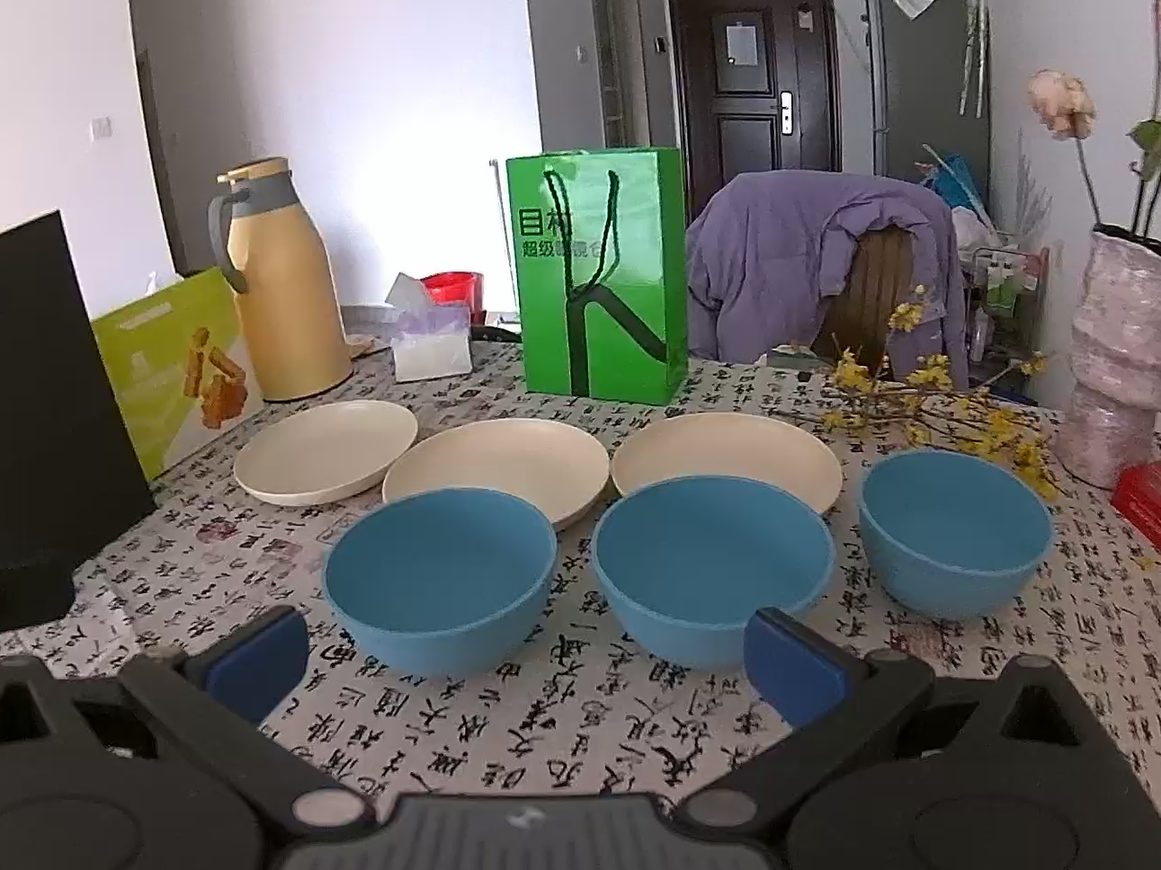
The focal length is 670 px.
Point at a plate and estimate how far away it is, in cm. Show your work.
Location: (328, 452)
Edge pixels: (239, 483), (416, 423)
Apparent size = sqrt((416 - 239)^2 + (483 - 423)^2) = 187 px
Real size ≈ 20.7 cm
Depth = focal length * real size / apparent size = 670 * 20.7 / 187 = 74.2 cm
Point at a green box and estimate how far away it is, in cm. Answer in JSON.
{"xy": [598, 221], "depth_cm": 68.1}
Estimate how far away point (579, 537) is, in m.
0.553
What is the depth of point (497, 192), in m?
3.137
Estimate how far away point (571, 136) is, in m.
3.176
